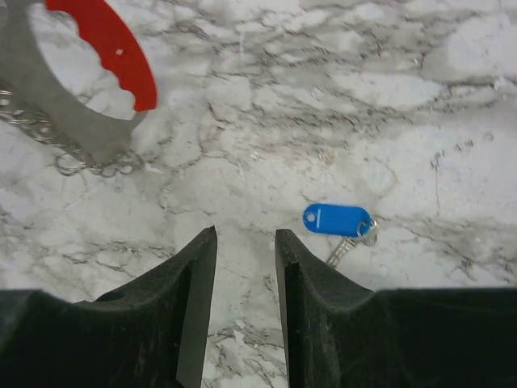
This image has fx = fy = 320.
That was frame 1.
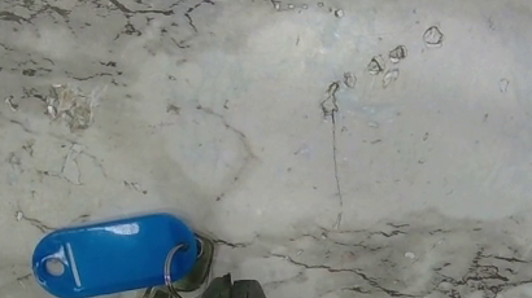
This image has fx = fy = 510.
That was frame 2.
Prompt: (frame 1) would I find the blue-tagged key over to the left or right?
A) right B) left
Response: A) right

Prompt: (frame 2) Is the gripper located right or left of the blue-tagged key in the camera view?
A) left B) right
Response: B) right

